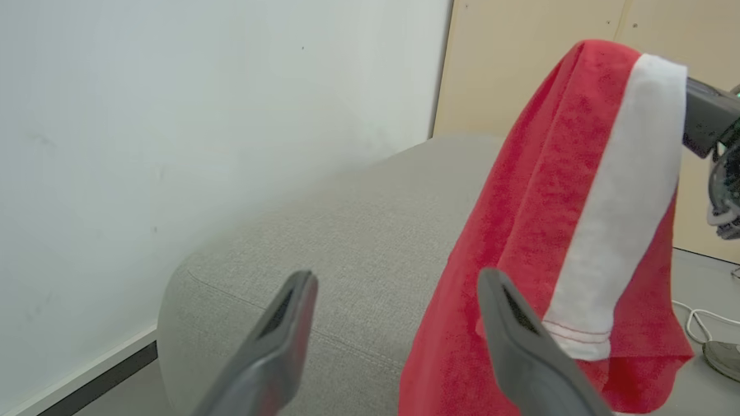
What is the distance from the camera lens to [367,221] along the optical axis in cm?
57.2

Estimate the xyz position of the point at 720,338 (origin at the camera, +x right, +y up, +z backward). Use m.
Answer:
(0.951, -0.348, -0.987)

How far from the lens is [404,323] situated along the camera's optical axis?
40.5 cm

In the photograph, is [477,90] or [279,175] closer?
[279,175]

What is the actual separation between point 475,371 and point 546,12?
4.699 ft

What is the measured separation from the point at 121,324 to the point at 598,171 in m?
0.774

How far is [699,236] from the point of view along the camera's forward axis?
4.731ft

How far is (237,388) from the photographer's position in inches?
2.81

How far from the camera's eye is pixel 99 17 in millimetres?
564

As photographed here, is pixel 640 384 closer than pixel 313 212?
Yes

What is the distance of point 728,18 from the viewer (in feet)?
3.839

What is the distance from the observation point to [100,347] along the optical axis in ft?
2.184

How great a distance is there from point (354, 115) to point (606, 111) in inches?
40.48

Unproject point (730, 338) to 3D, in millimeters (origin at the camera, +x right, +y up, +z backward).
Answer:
(983, -350, -989)

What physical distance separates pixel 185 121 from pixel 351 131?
1.792 feet

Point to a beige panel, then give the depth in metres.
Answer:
[543,2], 1.328 metres

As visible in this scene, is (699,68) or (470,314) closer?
(470,314)

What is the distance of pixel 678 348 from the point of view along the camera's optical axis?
19.8 centimetres
